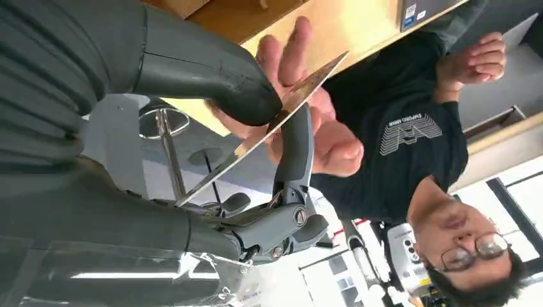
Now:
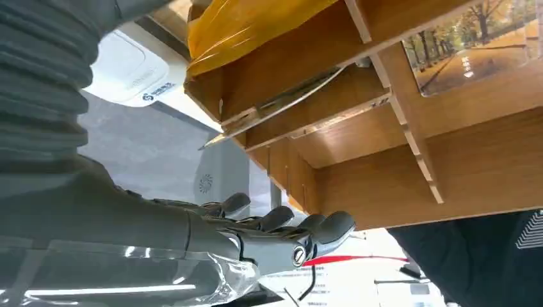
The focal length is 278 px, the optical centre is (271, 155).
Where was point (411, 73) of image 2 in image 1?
out of view
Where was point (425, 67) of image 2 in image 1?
out of view
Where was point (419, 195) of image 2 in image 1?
[252, 14]
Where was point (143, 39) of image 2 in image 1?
out of view
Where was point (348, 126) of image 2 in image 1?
out of view
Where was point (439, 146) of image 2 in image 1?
out of view
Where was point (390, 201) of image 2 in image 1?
[231, 28]
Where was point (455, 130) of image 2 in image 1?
out of view
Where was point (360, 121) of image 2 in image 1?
out of view
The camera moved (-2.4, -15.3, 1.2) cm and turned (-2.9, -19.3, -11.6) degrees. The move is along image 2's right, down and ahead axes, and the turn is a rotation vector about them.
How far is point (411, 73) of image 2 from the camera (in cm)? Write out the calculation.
Match in image 1: out of view, so can't triangulate
Depth: about 17.6 cm
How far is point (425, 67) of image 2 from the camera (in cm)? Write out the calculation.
Match in image 1: out of view, so can't triangulate
Depth: about 17.1 cm
